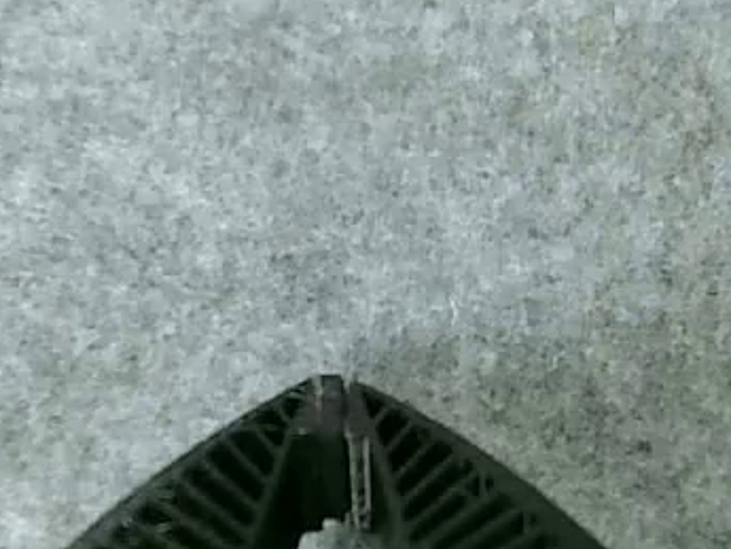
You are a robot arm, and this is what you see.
<question>Checking: how far is point <602, 121> from my camera right now?</question>
<answer>5.2 inches</answer>
<question>Give the depth of point <676, 24> relative to the camera.</question>
<answer>5.2 inches</answer>
<question>What's the z-distance of point <640, 384> from the camera?</question>
<answer>5.1 inches</answer>
<question>Find the distance between point <676, 24> and point <51, 439>.</question>
<answer>4.1 inches</answer>
<question>Where along the depth axis is point <617, 140>, counting from the camera?</question>
<answer>5.2 inches</answer>
